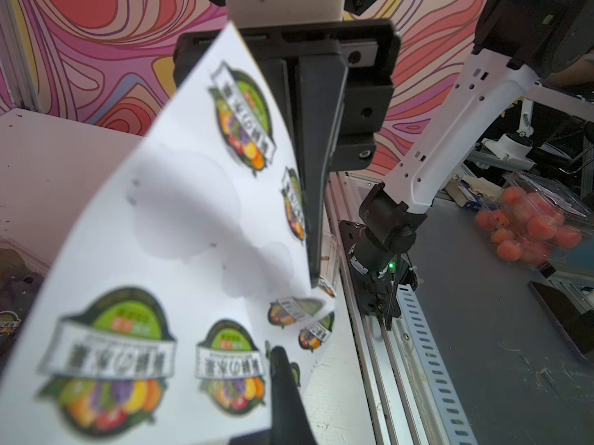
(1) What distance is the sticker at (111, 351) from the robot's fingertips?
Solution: I estimate 2.4 inches.
